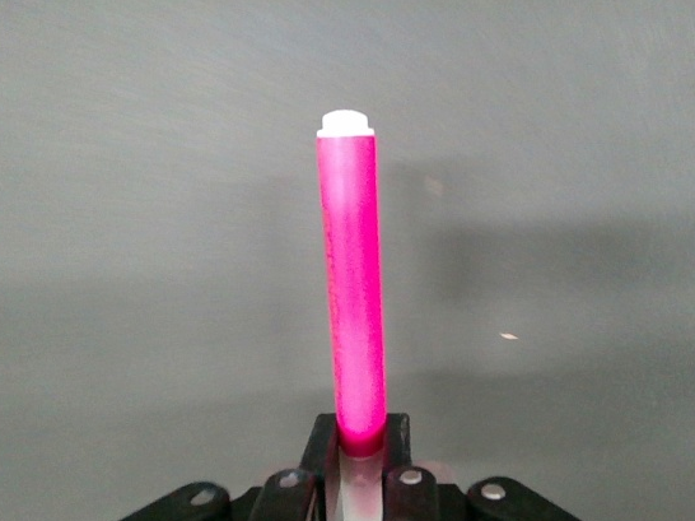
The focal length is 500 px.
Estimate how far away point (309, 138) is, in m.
0.203
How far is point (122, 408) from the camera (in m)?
0.228
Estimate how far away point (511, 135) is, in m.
0.204
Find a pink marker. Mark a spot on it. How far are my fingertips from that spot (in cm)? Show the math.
Where the fingertips would meet: at (363, 464), depth ≈ 16.4 cm
Pink marker: at (346, 142), depth ≈ 12.2 cm
Ahead = object depth - fingertip depth = 12.2 - 16.4 = -4.2 cm
Right of the fingertips ≈ -0.2 cm
Down from the fingertips ≈ -9.6 cm
Total distance = sqrt(ahead^2 + right^2 + down^2) = sqrt((-4.2)^2 + (-0.2)^2 + (-9.6)^2) = 10.5 cm
